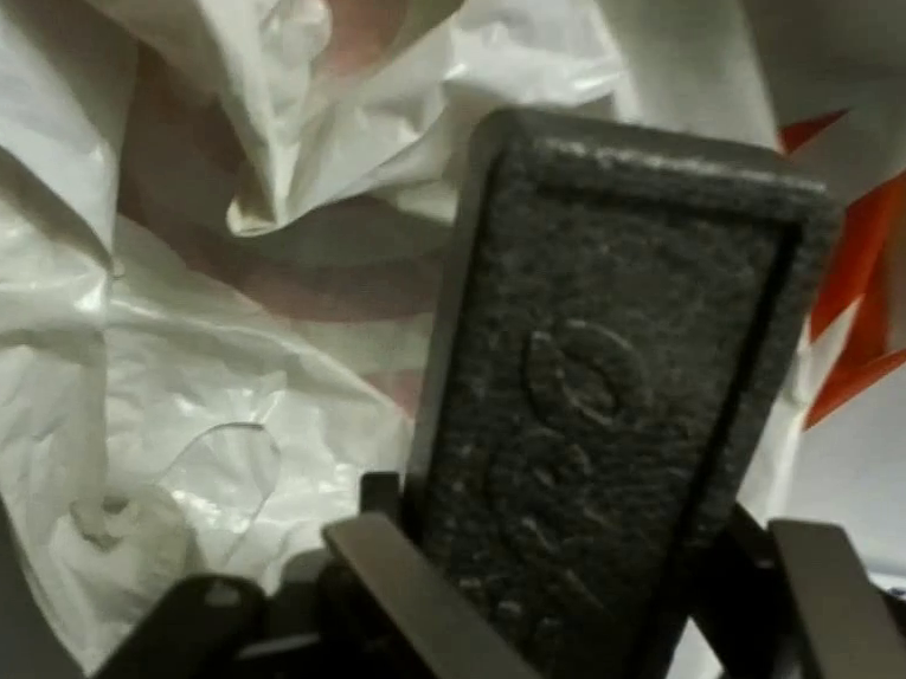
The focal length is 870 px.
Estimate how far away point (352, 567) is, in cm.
12.0
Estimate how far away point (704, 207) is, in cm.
12.2
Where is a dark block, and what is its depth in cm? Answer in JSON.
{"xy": [646, 235], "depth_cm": 12.5}
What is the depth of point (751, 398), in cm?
13.4
